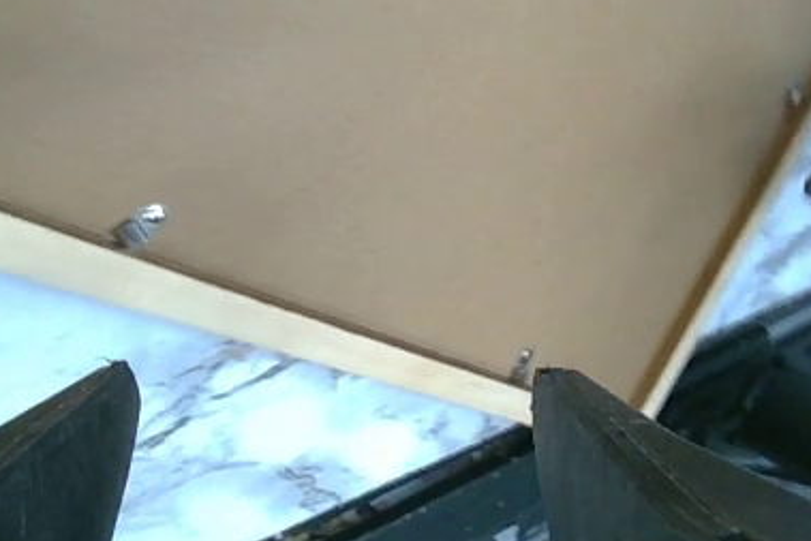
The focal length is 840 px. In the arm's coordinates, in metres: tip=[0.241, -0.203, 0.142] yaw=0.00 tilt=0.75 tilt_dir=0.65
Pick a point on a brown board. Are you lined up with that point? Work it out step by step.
Brown board: pixel (444, 39)
Where the gripper would land if lowered straight down: (93, 195)
Offset right in the image ≈ 0.128 m
Offset up in the image ≈ 0.032 m
Image right, in the arm's axes = (cos(yaw), sin(yaw)) = (cos(0.00), sin(0.00)) = (1.000, 0.000)
Image up, in the arm's axes = (-sin(yaw), cos(yaw)) = (0.000, 1.000)
Move = offset right * image right + offset up * image up = 0.128 * (1.000, 0.000) + 0.032 * (0.000, 1.000) = (0.128, 0.032) m
New position = tip + move = (0.241, -0.203) + (0.128, 0.032) = (0.369, -0.171) m
Length of the move = sqrt(0.128^2 + 0.032^2) = 0.132 m
Lined up (within 0.02 m)? 0.132 >= 0.02, so no
